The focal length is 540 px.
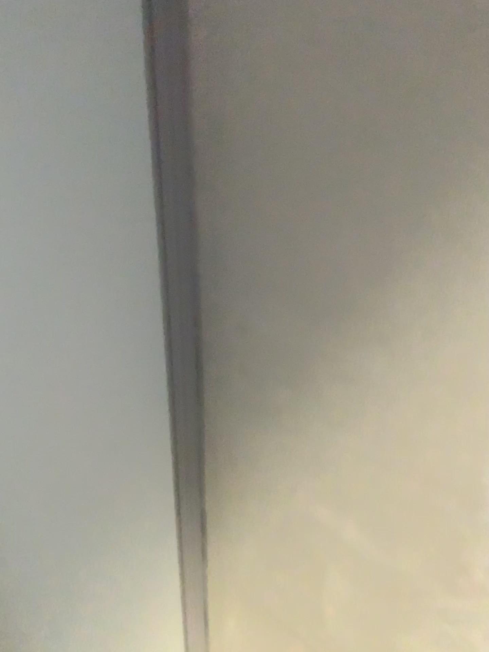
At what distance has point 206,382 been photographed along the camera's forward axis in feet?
2.11

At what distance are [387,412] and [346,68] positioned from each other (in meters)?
0.30

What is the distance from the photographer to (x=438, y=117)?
39 cm

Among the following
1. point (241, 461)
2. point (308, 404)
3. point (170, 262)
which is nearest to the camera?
point (170, 262)

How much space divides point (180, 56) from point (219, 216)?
152 millimetres

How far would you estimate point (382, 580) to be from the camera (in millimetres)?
575

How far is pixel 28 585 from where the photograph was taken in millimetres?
457

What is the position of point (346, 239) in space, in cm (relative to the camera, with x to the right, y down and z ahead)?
(9, -7, 47)

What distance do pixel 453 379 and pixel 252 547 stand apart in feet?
1.23

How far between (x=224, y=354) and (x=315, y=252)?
18 centimetres

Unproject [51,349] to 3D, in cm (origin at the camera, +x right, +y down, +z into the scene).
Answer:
(-15, 2, 42)

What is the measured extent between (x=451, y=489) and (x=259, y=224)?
11.8 inches

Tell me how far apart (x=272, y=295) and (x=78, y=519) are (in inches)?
10.9

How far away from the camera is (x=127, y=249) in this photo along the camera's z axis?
0.47 metres

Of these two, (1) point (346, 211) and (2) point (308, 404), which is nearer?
(1) point (346, 211)

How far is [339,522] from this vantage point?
0.59 m

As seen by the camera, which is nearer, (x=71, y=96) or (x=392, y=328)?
(x=71, y=96)

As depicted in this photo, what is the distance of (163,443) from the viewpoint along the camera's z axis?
60cm

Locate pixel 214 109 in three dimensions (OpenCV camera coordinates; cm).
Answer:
(-3, -20, 51)

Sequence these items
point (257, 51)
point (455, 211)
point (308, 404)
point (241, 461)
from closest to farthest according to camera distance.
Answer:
point (455, 211)
point (257, 51)
point (308, 404)
point (241, 461)

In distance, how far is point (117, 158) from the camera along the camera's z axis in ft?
1.42

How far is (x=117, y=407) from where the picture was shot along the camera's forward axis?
0.50 metres
